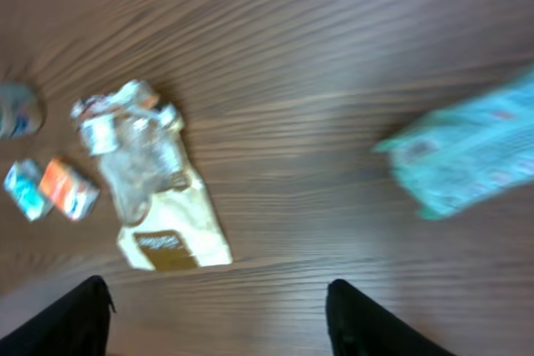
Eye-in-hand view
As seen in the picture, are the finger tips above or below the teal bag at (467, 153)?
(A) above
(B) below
(B) below
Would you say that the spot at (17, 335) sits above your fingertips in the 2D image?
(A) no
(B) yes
(A) no
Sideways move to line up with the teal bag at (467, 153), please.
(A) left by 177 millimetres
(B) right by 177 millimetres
(B) right by 177 millimetres
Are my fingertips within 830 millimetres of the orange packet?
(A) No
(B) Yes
(B) Yes
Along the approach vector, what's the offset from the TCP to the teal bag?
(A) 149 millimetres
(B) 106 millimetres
(A) 149 millimetres
